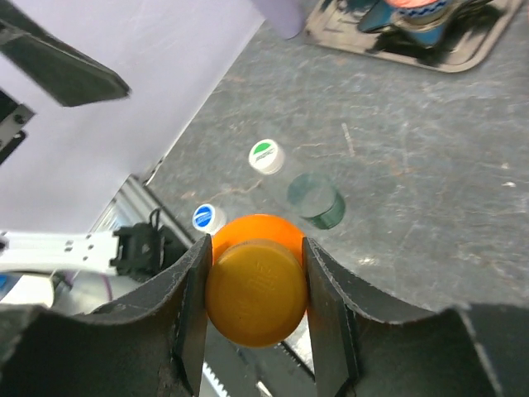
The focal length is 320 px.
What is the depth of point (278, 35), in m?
0.706
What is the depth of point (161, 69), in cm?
72.3
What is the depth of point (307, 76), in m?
0.627
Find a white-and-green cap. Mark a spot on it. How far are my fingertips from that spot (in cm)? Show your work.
Where the fingertips would meet: pixel (258, 244), depth ≈ 14.9 cm
White-and-green cap: pixel (266, 155), depth ≈ 31.4 cm
Ahead = object depth - fingertip depth = 31.4 - 14.9 = 16.5 cm
Right of the fingertips ≈ 0.5 cm
Down from the fingertips ≈ -6.3 cm
Total distance = sqrt(ahead^2 + right^2 + down^2) = sqrt(16.5^2 + 0.5^2 + (-6.3)^2) = 17.7 cm
